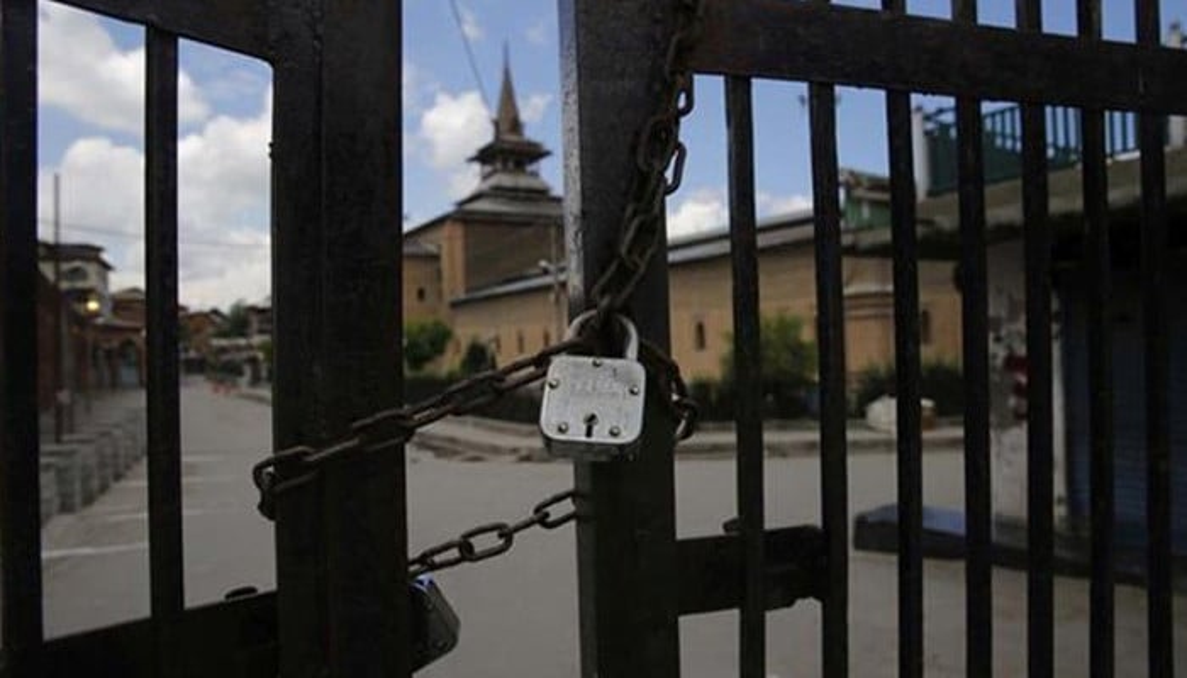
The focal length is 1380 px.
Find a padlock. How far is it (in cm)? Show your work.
Location: (594, 400)
Edges: (577, 458), (619, 316)
Apparent size = √((619 - 577)² + (458 - 316)²) = 148 px
True size ≈ 10.1 cm
Depth = focal length · true size / apparent size = 1380 · 10.1 / 148 = 94.2 cm
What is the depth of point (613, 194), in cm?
94.6
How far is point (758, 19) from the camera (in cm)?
95.7
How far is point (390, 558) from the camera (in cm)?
93.9
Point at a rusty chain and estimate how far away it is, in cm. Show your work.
Location: (497, 534)
Edges: (409, 572), (575, 500)
Apparent size = √((575 - 409)² + (572 - 500)²) = 181 px
True size ≈ 12.4 cm
Depth = focal length · true size / apparent size = 1380 · 12.4 / 181 = 94.5 cm
